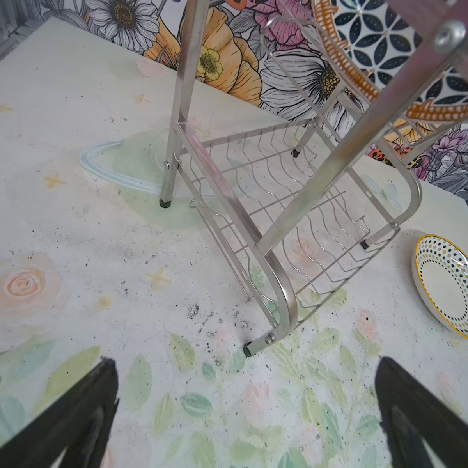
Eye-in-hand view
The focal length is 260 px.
I need to line up with the dish rack near [272, 179]. How far sideways in cm? Roughly is fine.
=> 5 to the right
What's the forward offset of the dish rack near [272, 179] from the fingertips along the tool axis in cm? Roughly is fine. Number only.
=> 43
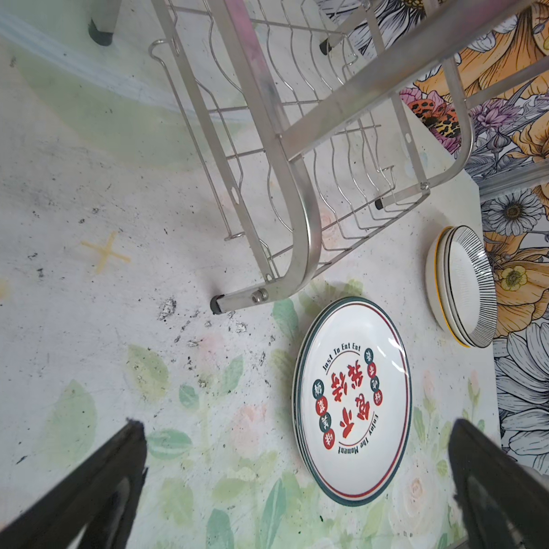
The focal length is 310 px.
I need to line up with the plate near [352, 384]. How far sideways in cm? Roughly is fine.
=> 6 to the right
What's the forward offset of the plate near [352, 384] from the fingertips along the tool axis in cm? Roughly is fine. Number only.
=> 20
